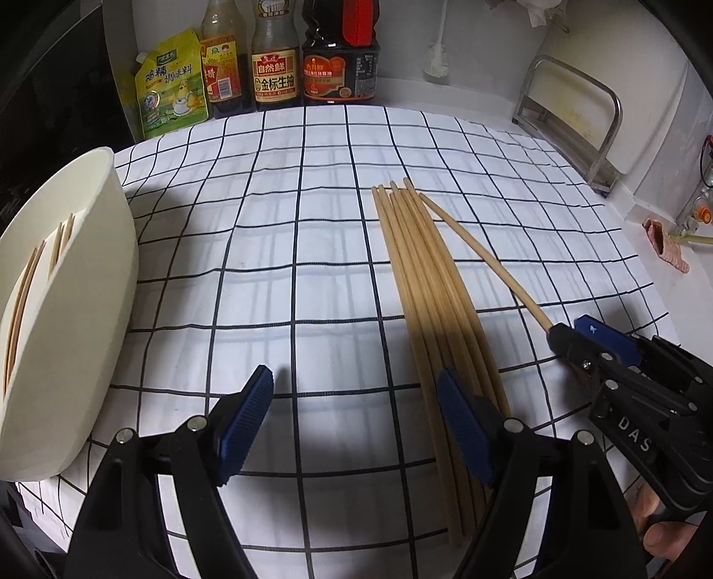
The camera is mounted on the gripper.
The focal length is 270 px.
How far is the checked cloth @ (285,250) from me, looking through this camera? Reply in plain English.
Looking through the camera, the checked cloth @ (285,250) is about 6.7 inches away.
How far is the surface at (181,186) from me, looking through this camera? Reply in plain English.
Looking through the camera, the surface at (181,186) is about 8.3 inches away.
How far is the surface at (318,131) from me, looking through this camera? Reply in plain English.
Looking through the camera, the surface at (318,131) is about 10.0 inches away.
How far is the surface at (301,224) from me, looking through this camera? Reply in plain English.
Looking through the camera, the surface at (301,224) is about 7.3 inches away.
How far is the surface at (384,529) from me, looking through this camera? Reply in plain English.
Looking through the camera, the surface at (384,529) is about 3.6 inches away.
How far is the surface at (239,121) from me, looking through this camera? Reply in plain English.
Looking through the camera, the surface at (239,121) is about 9.7 inches away.
